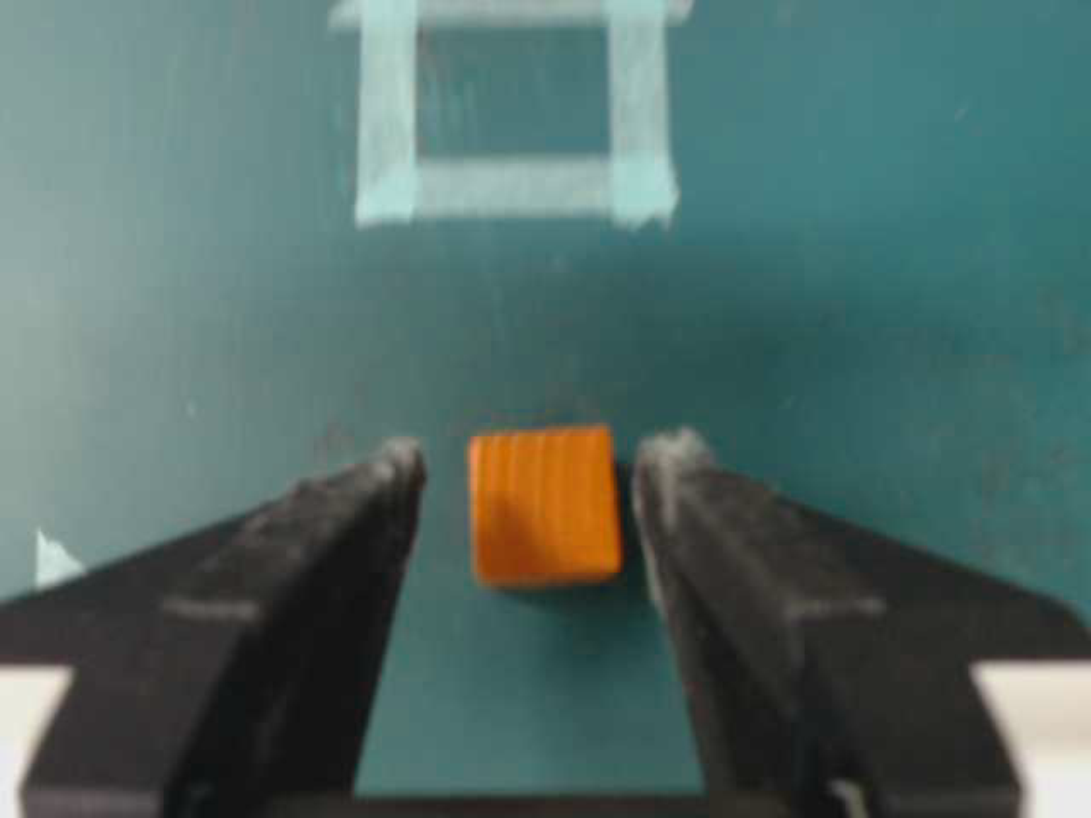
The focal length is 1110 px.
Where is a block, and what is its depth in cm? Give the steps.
Pixel: (544, 505)
Endpoints: (538, 430), (550, 586)
Size in pixels = sqrt((550 - 538)^2 + (586 - 430)^2) = 156 px
Actual size ≈ 2.6 cm
Depth = focal length * actual size / size in pixels = 1110 * 2.6 / 156 = 18.5 cm
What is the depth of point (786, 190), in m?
0.227
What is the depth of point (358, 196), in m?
0.225
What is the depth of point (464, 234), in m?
0.223
